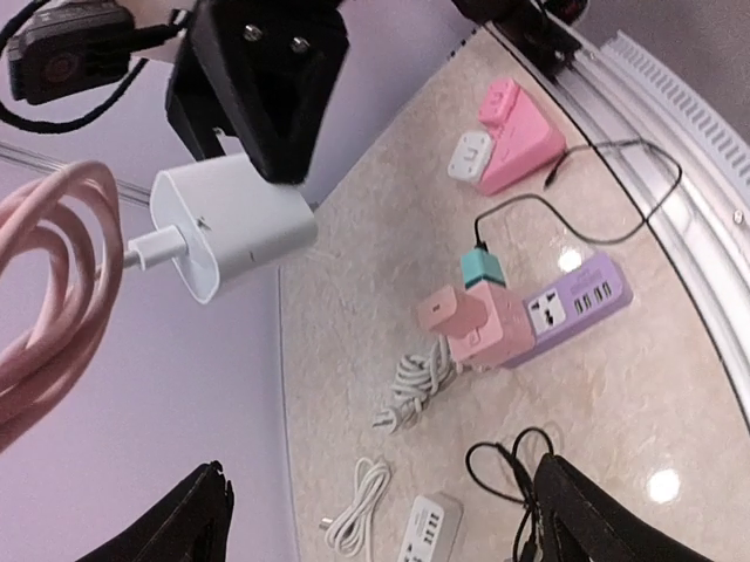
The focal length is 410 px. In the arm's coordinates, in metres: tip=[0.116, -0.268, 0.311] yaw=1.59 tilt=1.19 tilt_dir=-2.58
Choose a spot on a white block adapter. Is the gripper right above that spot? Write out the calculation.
White block adapter: pixel (238, 221)
Spot straight below the gripper: (675, 438)
Gap right in the image ~ -0.022 m
Gap up in the image ~ 0.076 m
Image right, in the arm's axes = (cos(yaw), sin(yaw)) = (cos(1.59), sin(1.59)) = (-0.019, 1.000)
Image up, in the arm's axes = (-sin(yaw), cos(yaw)) = (-1.000, -0.019)
Move = gap right * image right + gap up * image up = -0.022 * (-0.019, 1.000) + 0.076 * (-1.000, -0.019) = (-0.076, -0.023) m
Goal = tip + move = (0.116, -0.268) + (-0.076, -0.023) = (0.040, -0.291) m
Length of the move = sqrt((-0.076)**2 + (-0.023)**2) = 0.079 m
Lined up (within 0.02 m)? 0.079 >= 0.02, so no
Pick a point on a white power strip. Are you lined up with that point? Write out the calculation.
White power strip: pixel (434, 521)
Spot straight below the gripper: (675, 438)
Gap right in the image ~ -0.257 m
Gap up in the image ~ -0.053 m
Image right, in the arm's axes = (cos(yaw), sin(yaw)) = (cos(1.59), sin(1.59)) = (-0.019, 1.000)
Image up, in the arm's axes = (-sin(yaw), cos(yaw)) = (-1.000, -0.019)
Move = gap right * image right + gap up * image up = -0.257 * (-0.019, 1.000) + (-0.053) * (-1.000, -0.019) = (0.058, -0.256) m
Goal = tip + move = (0.116, -0.268) + (0.058, -0.256) = (0.174, -0.524) m
Length of the move = sqrt(0.058**2 + (-0.256)**2) = 0.262 m
Lined up (within 0.02 m)? 0.262 >= 0.02, so no
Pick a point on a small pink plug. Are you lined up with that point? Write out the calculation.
Small pink plug: pixel (451, 313)
Spot straight below the gripper: (675, 438)
Gap right in the image ~ -0.123 m
Gap up in the image ~ 0.127 m
Image right, in the arm's axes = (cos(yaw), sin(yaw)) = (cos(1.59), sin(1.59)) = (-0.019, 1.000)
Image up, in the arm's axes = (-sin(yaw), cos(yaw)) = (-1.000, -0.019)
Move = gap right * image right + gap up * image up = -0.123 * (-0.019, 1.000) + 0.127 * (-1.000, -0.019) = (-0.125, -0.125) m
Goal = tip + move = (0.116, -0.268) + (-0.125, -0.125) = (-0.009, -0.393) m
Length of the move = sqrt((-0.125)**2 + (-0.125)**2) = 0.177 m
Lined up (within 0.02 m)? 0.177 >= 0.02, so no
